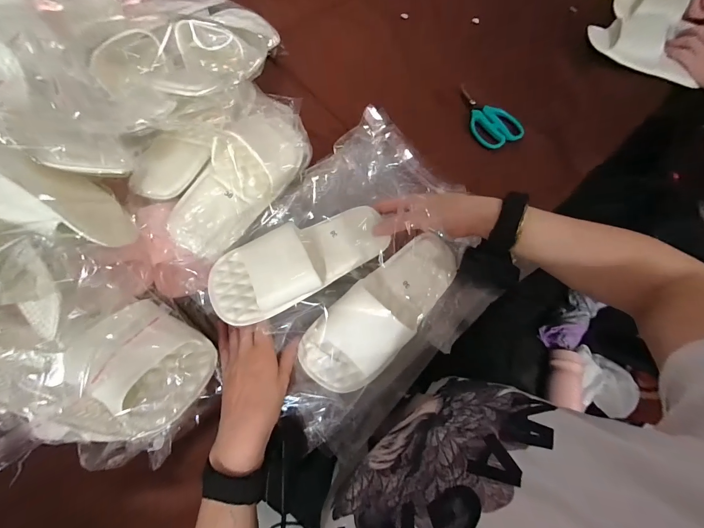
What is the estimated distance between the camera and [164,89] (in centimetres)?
35.3

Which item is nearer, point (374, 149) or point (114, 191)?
point (114, 191)

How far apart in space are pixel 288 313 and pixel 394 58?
52.3 cm

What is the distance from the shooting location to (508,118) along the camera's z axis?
52.3 cm

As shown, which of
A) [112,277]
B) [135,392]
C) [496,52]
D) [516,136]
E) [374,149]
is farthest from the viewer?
[496,52]

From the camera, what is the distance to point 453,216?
0.356 m

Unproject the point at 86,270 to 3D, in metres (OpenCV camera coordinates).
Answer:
(-0.251, 0.007, 0.291)

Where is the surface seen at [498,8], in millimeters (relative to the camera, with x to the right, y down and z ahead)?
(313, -549, 657)

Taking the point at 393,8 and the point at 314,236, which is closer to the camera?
the point at 314,236

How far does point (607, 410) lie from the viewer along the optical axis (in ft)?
2.096

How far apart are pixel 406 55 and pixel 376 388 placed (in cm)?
59.7

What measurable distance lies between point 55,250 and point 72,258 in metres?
0.015

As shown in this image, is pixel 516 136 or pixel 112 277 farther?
pixel 516 136

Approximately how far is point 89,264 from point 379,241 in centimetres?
30.5

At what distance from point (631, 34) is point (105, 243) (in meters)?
0.896

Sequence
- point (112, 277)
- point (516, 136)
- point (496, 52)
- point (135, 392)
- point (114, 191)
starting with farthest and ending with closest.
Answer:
point (496, 52) → point (516, 136) → point (114, 191) → point (112, 277) → point (135, 392)

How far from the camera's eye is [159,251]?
0.360 meters

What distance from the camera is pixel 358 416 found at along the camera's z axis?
1.165ft

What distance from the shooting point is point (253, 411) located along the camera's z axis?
1.023 ft

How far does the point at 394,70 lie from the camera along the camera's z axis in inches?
22.53

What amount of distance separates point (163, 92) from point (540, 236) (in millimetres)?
455

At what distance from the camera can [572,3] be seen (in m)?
0.664

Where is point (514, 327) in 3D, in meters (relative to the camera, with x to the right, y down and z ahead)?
(0.397, 0.156, 0.750)
